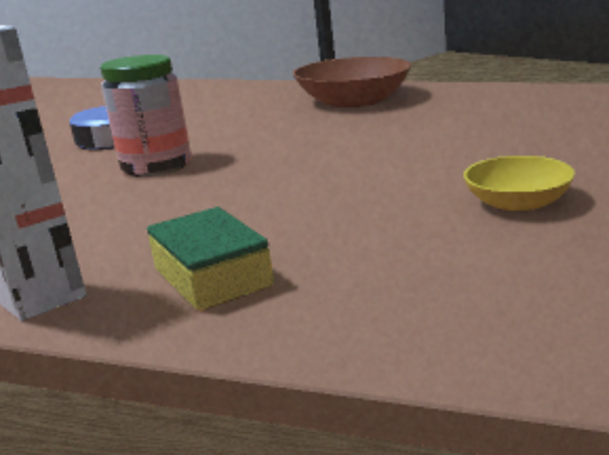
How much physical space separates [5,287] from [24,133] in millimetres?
106

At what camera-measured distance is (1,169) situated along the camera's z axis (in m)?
0.52

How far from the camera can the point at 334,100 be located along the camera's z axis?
98.9 centimetres

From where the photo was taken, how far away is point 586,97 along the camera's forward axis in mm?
938

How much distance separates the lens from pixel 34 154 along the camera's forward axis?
527mm

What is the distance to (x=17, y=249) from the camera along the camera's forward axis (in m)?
0.54

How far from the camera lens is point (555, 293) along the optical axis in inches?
19.04

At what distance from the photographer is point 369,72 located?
108.6cm

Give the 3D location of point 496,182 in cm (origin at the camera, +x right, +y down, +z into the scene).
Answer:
(17.3, -4.1, 66.4)

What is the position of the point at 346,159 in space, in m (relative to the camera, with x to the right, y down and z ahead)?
(0.047, -0.072, 0.805)

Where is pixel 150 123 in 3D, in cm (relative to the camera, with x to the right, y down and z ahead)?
(-14.8, -10.4, 79.4)

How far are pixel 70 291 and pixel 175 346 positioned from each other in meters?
0.11

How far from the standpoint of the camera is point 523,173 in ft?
2.18

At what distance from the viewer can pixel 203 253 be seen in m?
0.53
